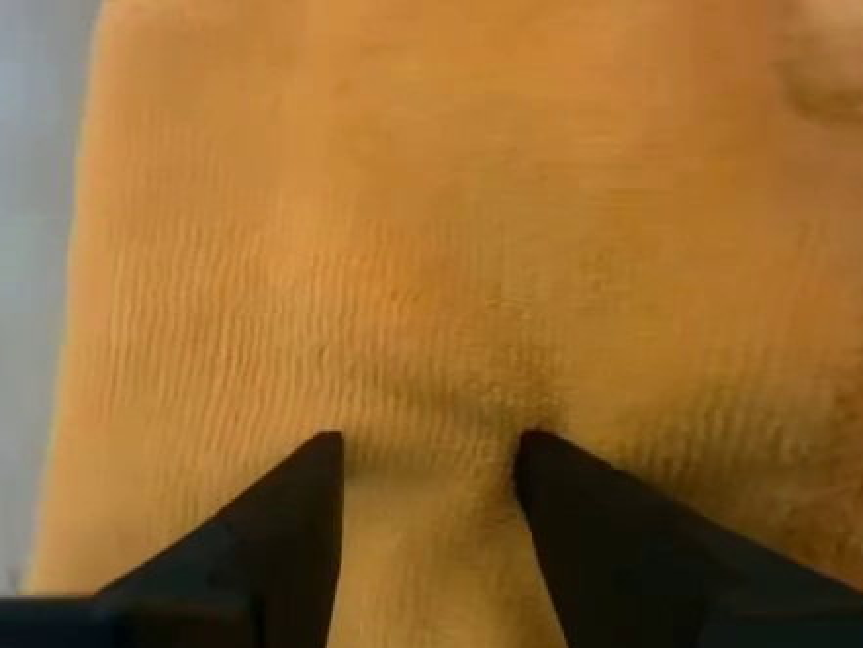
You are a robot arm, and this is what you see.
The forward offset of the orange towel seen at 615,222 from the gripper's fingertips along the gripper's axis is 0.6 cm.
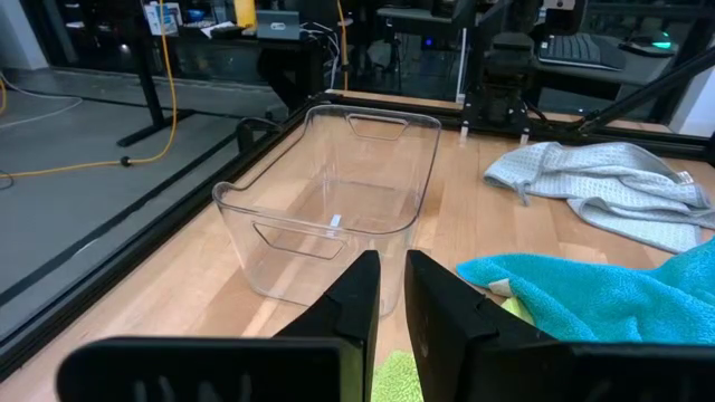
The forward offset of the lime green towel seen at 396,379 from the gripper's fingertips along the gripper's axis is 8.8 cm.
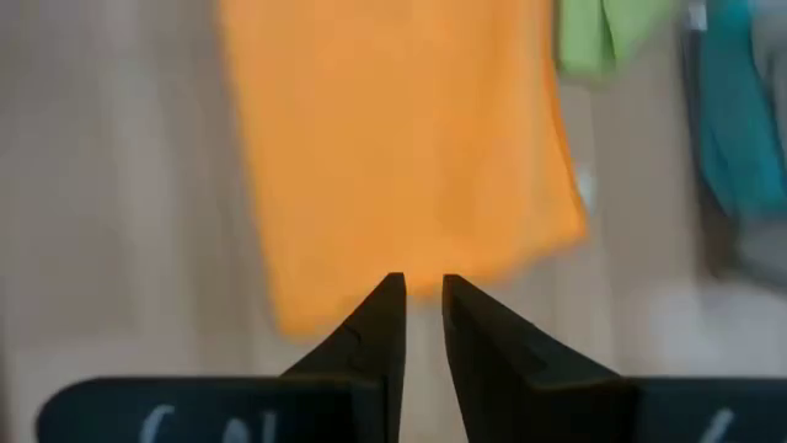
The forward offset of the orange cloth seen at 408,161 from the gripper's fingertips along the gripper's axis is 12.3 cm.
